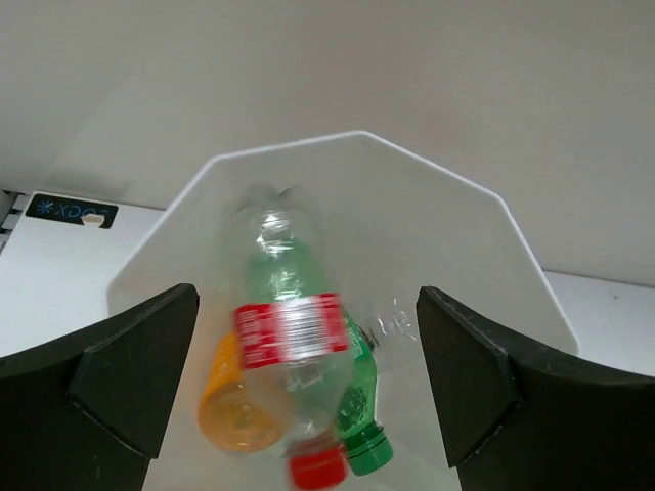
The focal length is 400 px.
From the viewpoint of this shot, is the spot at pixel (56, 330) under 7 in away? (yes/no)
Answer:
no
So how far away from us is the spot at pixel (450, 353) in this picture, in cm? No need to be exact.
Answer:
11 cm
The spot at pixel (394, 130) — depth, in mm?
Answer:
391 mm
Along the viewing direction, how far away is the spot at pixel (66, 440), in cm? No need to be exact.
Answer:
8 cm
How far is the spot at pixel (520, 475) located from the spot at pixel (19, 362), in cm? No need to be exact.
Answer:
10 cm
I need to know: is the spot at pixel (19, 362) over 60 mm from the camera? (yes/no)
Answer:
yes
